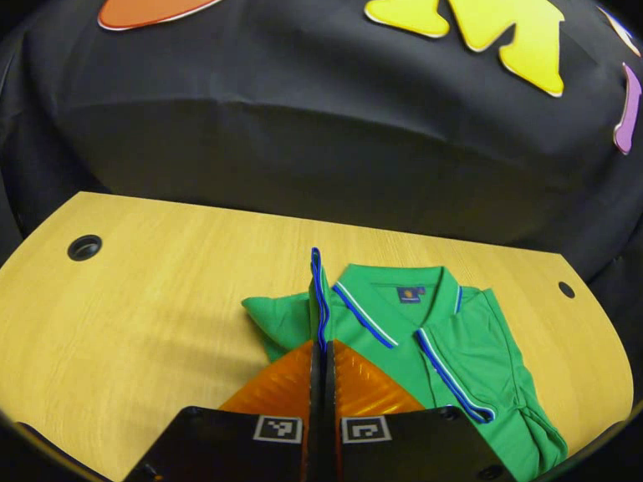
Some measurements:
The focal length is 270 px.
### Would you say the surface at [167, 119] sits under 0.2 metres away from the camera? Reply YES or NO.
NO.

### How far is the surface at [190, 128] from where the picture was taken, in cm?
28.9 centimetres.

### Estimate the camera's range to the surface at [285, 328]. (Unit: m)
0.210 metres.

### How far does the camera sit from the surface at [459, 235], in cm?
42.5 centimetres.

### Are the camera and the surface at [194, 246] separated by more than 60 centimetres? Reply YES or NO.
NO.

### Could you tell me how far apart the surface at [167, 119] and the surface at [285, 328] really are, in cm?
32.2 centimetres.

